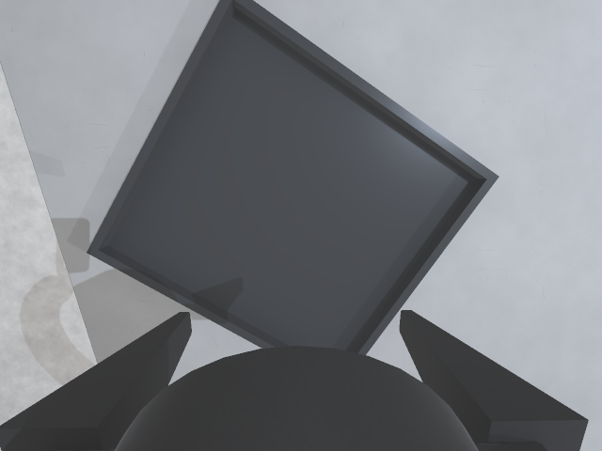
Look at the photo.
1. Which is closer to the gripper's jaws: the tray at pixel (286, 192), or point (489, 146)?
Closer one's the tray at pixel (286, 192).
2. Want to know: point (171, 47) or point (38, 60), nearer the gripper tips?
Go with point (171, 47).
